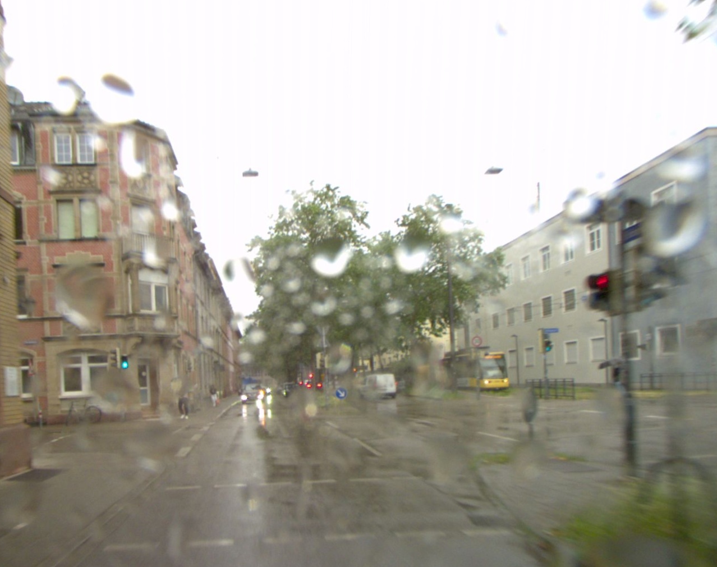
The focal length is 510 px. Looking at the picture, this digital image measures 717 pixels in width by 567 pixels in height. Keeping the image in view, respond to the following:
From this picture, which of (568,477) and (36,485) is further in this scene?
(568,477)

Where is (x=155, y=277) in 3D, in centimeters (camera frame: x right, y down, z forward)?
(-918, -40, 2213)

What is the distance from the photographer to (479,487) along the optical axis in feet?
93.7

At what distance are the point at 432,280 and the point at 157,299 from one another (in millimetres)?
27445

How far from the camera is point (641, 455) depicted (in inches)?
301

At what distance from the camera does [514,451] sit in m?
9.94

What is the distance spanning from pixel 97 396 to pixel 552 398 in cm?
2098

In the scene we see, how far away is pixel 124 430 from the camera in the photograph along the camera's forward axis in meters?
17.9

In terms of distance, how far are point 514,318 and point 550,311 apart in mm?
5776

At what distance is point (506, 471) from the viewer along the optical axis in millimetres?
8957

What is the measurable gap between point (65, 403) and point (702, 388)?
30.0 metres

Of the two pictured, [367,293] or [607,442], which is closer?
[607,442]

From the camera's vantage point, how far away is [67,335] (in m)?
20.2

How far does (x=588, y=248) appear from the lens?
40.5 m

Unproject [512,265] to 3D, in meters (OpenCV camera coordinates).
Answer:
(13.20, -1.15, 51.48)

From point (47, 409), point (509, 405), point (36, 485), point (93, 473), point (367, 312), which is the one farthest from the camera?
point (367, 312)

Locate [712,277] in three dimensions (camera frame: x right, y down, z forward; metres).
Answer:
(17.36, 0.18, 30.65)

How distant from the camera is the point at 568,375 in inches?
1642

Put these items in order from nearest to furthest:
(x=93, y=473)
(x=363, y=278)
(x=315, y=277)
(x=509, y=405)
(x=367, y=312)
(x=93, y=473) → (x=509, y=405) → (x=315, y=277) → (x=363, y=278) → (x=367, y=312)

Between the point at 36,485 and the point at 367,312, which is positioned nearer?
the point at 36,485

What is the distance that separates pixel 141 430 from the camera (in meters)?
18.2

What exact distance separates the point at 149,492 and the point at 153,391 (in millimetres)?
16228

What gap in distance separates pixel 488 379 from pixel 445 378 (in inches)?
257
